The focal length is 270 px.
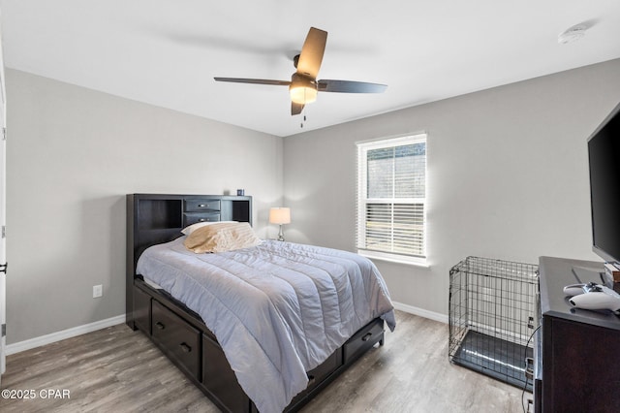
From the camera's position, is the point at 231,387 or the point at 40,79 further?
the point at 40,79

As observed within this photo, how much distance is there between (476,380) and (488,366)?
0.24 meters

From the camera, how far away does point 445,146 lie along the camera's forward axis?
300cm

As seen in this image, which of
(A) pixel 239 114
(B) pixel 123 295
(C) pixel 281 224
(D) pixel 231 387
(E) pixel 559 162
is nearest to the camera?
(D) pixel 231 387

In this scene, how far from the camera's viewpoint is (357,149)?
3766 mm

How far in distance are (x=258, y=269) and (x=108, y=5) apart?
1.95 m

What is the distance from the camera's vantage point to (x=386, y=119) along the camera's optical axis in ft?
11.4

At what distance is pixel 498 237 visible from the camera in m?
2.68

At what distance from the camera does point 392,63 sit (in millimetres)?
2273

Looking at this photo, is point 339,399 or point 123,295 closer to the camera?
point 339,399

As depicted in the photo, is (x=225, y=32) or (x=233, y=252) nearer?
(x=225, y=32)

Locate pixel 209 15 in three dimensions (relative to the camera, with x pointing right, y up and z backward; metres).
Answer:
(-0.65, 1.24, -1.74)

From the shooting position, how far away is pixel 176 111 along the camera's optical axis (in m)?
3.42

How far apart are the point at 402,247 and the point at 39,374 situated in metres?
3.62

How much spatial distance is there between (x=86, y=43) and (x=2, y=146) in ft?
3.37

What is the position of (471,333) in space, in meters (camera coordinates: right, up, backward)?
(1.65, -1.29, -2.73)

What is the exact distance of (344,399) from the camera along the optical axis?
1828 millimetres

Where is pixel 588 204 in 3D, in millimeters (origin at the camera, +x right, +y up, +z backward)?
(2351, 20, -2258)

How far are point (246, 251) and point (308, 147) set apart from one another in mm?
2232

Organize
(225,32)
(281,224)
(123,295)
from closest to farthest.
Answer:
(225,32), (123,295), (281,224)

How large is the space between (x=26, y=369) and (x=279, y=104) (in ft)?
11.0

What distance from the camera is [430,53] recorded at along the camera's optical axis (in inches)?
83.7

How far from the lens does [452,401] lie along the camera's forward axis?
1.83m
